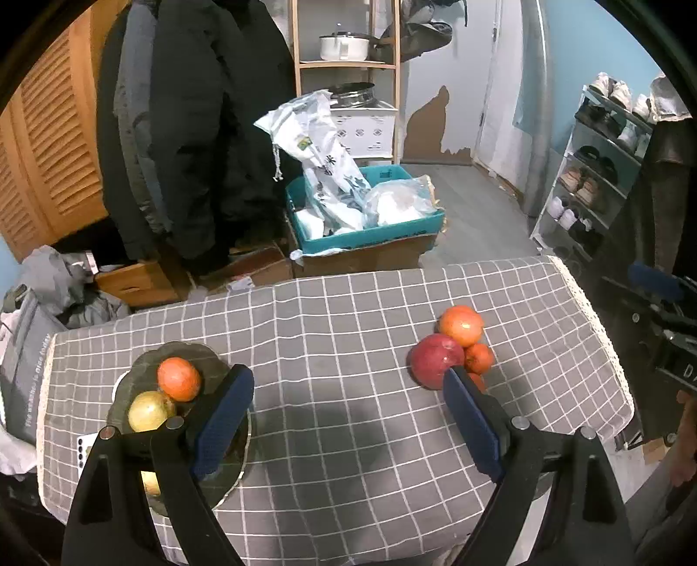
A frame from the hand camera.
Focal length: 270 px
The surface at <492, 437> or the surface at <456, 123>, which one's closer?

the surface at <492, 437>

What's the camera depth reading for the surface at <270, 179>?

Somewhere near 570 millimeters.

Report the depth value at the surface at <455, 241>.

About 1111 millimeters.

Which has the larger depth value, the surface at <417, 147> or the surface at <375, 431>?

That's the surface at <417, 147>.

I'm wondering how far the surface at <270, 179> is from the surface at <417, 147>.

~1383 millimeters

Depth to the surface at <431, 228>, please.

Depth: 621 millimeters.

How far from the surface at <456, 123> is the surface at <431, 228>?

Just about 1400 millimeters.

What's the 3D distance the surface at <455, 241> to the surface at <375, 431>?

1015 millimeters or so.

